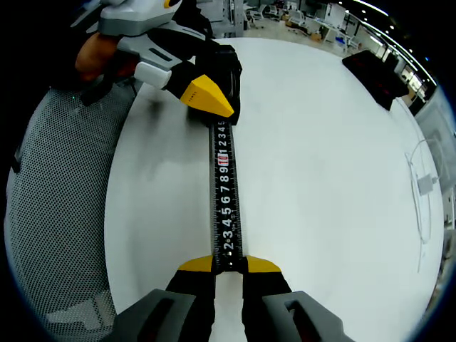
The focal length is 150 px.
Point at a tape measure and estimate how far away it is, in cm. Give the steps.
Location: (226, 234)
Edge pixels: (211, 197), (238, 196)
Span in pixels = √((238 − 211)² + (197 − 196)²) = 27 px
Actual span ≈ 2.2 cm
Depth = focal length × actual span ÷ span in pixels = 150 × 2.2 ÷ 27 = 12.2 cm
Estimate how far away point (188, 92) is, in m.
0.113
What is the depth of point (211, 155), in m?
0.142
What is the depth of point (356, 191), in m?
0.144
